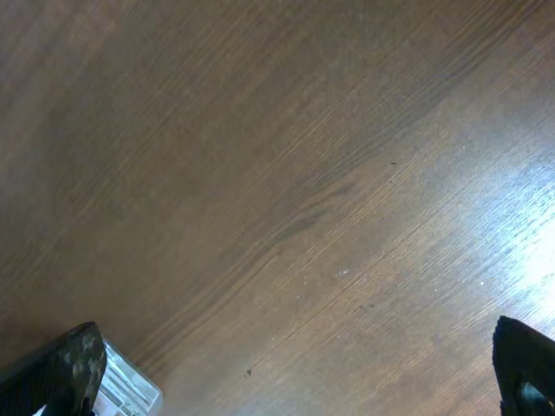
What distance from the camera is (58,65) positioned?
0.383 m

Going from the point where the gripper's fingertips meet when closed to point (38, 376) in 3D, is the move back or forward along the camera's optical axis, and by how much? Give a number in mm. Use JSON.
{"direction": "back", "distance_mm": 24}

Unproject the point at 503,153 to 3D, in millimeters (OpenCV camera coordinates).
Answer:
(212, -51, 345)

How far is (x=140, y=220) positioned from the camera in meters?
0.398

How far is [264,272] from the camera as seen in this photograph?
0.391 meters

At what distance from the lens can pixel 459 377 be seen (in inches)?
15.18

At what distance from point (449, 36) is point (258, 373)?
0.389 metres

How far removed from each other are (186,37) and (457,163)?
0.941 feet

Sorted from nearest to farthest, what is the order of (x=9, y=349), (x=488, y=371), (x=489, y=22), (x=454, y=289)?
(x=488, y=371), (x=489, y=22), (x=454, y=289), (x=9, y=349)

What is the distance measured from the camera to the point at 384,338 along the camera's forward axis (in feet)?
1.273

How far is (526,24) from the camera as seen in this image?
326mm

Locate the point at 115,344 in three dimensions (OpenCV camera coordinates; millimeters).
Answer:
(-183, 155, 425)

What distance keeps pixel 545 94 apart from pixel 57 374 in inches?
16.15

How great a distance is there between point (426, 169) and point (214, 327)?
27.4cm

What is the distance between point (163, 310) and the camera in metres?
0.412

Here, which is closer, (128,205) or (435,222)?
(435,222)

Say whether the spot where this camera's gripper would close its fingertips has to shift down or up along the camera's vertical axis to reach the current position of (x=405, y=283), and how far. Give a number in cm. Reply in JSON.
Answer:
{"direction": "down", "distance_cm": 4.2}

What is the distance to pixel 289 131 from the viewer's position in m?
0.366

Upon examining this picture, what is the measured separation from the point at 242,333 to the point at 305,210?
151mm

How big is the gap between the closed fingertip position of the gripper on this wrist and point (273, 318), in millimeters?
315

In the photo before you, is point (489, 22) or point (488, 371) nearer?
point (488, 371)

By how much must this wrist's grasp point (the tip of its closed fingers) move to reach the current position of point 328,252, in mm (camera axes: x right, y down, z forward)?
(51, 11, 285)

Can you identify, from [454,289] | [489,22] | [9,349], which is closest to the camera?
[489,22]

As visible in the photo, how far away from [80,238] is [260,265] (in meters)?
0.199

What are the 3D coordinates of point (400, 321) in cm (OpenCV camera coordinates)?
(12.7, 11.7, 38.3)

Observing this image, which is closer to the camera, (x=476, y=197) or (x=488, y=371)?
(x=488, y=371)

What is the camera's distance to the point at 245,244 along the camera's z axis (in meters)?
0.389
